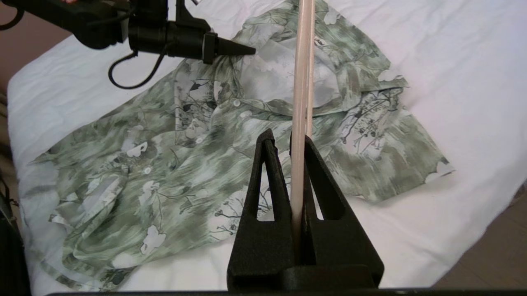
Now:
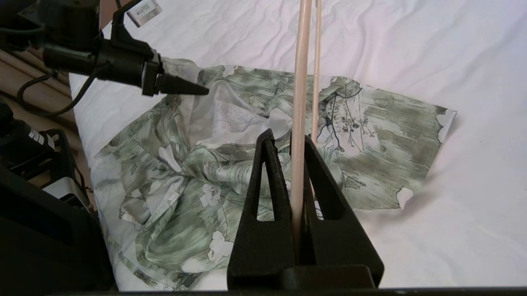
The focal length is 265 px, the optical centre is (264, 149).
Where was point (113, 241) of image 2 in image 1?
[36, 251]
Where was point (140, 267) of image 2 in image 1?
[65, 272]
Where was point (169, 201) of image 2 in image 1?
[104, 201]
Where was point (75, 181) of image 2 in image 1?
[0, 194]
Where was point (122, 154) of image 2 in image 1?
[61, 161]
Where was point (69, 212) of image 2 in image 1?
out of view
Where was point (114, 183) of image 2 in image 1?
[46, 191]
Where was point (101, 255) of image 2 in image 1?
[18, 268]
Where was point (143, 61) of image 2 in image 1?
moved
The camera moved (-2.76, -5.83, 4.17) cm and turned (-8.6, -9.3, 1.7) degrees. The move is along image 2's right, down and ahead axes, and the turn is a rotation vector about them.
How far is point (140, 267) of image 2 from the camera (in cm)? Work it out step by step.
Match in image 1: (65, 272)
Lens distortion: small
Corrected for the turn = (65, 272) rotated by (8.6, 9.3, -1.7) degrees = (136, 222)
Disparity in y = 222 − 267 = -45 px
Pixels from centre = 222 − 149 = 73 px
Depth = (focal length × move down − pixels from centre × move ahead) ÷ disparity = (265 × (-5.83) − 73 × 4.17) ÷ (-45) = (-1544.95 − 304.41) ÷ (-45) = -1849.36 ÷ (-45) = 41.1 cm
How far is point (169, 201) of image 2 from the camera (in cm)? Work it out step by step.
Match in image 1: (104, 201)
Lens distortion: small
Corrected for the turn = (104, 201) rotated by (8.6, 9.3, -1.7) degrees = (161, 162)
Disparity in y = 162 − 201 = -39 px
Pixels from centre = 162 − 149 = 13 px
Depth = (focal length × move down − pixels from centre × move ahead) ÷ disparity = (265 × (-5.83) − 13 × 4.17) ÷ (-39) = (-1544.95 − 54.21) ÷ (-39) = -1599.16 ÷ (-39) = 41.0 cm
